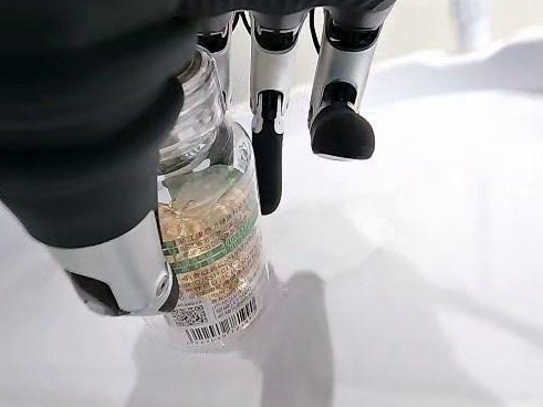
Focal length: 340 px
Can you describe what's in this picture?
A black and silver robotic hand is around a clear bottle with a printed label, standing on a white surface.

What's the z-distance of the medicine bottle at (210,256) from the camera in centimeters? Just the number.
11

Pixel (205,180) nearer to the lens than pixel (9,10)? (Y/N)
N

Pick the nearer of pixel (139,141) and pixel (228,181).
pixel (139,141)

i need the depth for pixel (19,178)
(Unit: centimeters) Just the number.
5

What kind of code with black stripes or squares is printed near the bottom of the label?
There is a striped barcode with a square QR-style code beside it.

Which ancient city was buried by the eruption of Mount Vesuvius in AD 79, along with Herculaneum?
It was Pompeii.

